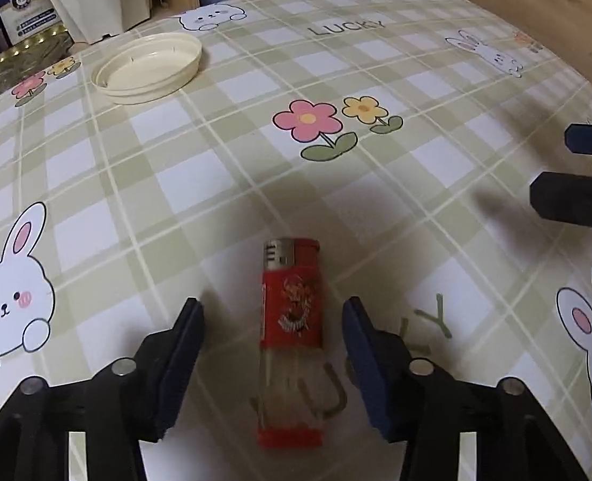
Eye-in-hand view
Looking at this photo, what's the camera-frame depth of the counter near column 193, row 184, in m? 0.163 m.
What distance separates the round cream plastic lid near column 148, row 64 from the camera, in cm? 22.6 cm.
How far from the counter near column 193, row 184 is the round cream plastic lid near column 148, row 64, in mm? 150 mm.
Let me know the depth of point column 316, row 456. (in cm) 10.3 cm.
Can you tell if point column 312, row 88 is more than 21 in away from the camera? Nope.
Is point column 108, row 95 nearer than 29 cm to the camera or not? Yep.
